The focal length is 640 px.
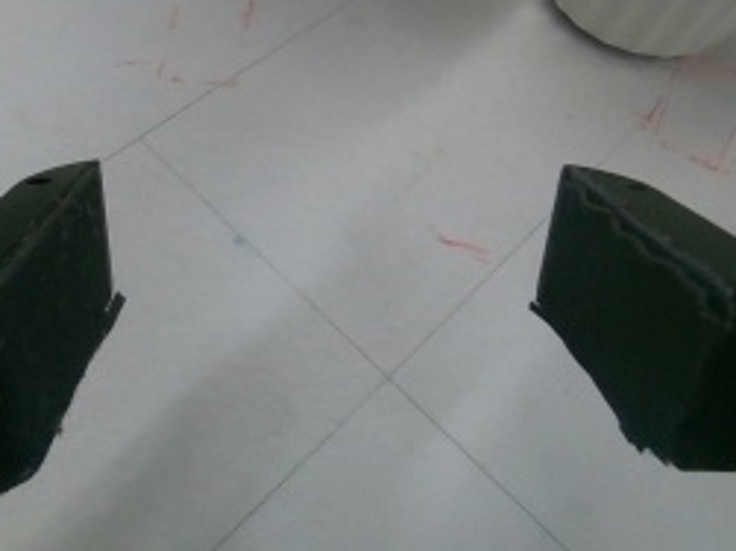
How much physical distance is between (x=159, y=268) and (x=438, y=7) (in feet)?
0.42

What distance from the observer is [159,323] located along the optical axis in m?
0.14

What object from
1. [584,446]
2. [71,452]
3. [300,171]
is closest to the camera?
[71,452]

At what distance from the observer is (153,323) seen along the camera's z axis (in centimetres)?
14.4

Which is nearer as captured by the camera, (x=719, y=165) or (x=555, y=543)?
(x=555, y=543)

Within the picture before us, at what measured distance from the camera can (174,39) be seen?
0.19 m

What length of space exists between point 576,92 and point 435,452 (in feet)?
0.40

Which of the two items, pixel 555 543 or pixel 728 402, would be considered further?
pixel 555 543

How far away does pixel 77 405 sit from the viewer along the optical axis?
0.13 metres

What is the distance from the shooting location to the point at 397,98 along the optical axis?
0.622ft

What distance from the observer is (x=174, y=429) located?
0.439 ft

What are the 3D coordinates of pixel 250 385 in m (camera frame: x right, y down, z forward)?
(-0.027, 0.025, 0.142)

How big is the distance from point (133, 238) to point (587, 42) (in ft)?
0.51

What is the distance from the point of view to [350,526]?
0.13 m

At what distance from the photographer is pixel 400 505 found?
0.14 m

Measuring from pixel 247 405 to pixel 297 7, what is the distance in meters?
0.13

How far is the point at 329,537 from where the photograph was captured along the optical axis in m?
0.13

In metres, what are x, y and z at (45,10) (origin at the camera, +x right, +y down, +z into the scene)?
(-0.099, -0.082, 0.183)

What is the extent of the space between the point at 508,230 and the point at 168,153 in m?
0.09

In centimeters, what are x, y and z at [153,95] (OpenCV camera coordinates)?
(-6.1, -5.2, 17.5)

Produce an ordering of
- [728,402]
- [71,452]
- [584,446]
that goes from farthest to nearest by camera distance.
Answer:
1. [584,446]
2. [71,452]
3. [728,402]

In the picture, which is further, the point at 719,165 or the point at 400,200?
the point at 719,165

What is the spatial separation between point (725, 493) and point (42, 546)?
0.14 metres
